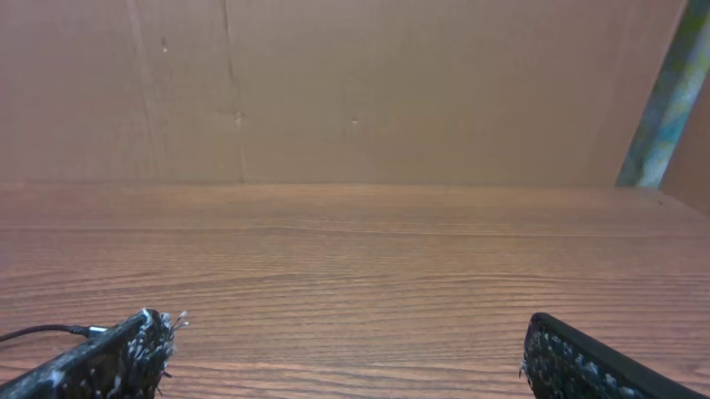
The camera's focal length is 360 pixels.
How far away does the point at <44, 272> sit from the point where this was shot (mm)?
403 millimeters.
Estimate the distance that separates the point at <371, 135> and the point at <183, 33>. Give it in mm.
326 millimeters.
What depth would a depth sensor at the camera report for the point at <371, 135> (mm)?
603 millimeters.
If I'm looking through this camera, how far away is the point at <393, 101> (mm)?
579 millimeters.
Estimate how far from the lens the point at <274, 134> is. Give it in mm.
602 millimeters.
